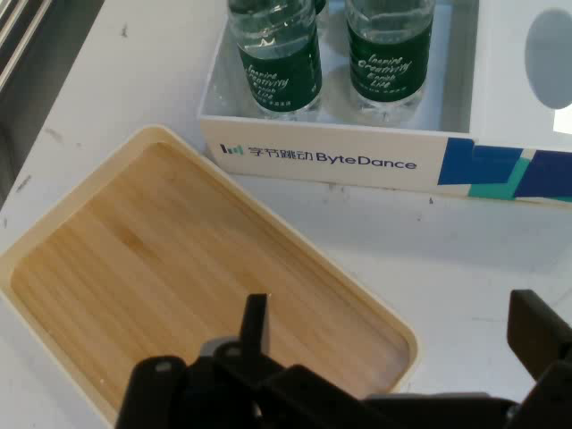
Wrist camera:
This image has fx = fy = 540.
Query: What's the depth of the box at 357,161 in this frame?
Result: Approx. 16.1 inches
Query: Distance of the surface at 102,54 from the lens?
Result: Approx. 21.5 inches
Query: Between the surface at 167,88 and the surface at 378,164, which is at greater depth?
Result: The surface at 167,88
